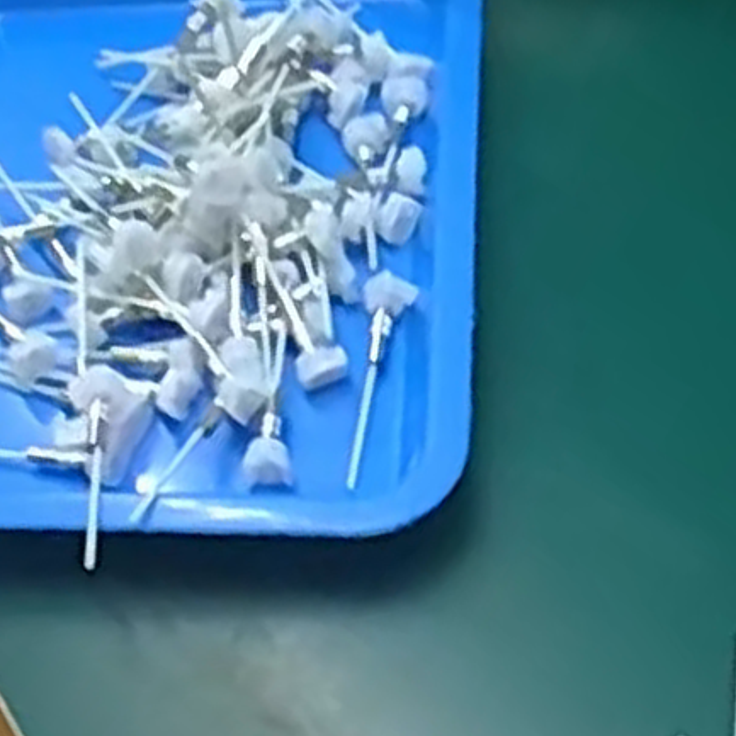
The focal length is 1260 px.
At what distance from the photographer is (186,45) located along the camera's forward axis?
1.834 feet

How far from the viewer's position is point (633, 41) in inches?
25.10

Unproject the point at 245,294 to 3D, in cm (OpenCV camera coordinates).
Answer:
(-4.7, -2.7, 48.0)

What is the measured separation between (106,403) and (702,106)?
0.343 m

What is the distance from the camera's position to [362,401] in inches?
18.13

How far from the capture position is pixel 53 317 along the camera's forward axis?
0.504m

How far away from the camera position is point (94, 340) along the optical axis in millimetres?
479

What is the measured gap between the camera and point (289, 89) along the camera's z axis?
53.3cm

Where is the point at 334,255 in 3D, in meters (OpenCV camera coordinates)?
(-0.014, -0.042, 0.484)

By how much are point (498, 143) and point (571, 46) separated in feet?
0.216

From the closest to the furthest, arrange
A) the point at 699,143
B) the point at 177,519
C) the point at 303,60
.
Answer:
1. the point at 177,519
2. the point at 303,60
3. the point at 699,143

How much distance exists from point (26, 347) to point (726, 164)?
34.5cm

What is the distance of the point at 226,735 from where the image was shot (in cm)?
38.4

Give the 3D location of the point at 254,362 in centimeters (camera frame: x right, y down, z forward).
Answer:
(-4.2, -0.2, 45.9)

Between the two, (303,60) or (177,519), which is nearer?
(177,519)

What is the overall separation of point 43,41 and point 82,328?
0.217 metres

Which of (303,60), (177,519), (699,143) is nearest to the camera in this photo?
(177,519)

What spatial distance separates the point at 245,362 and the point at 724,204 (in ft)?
0.905

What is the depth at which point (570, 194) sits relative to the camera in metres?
0.606

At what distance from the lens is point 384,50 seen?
21.97 inches

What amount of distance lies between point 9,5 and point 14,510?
1.001 ft

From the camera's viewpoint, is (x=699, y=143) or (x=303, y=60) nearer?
(x=303, y=60)
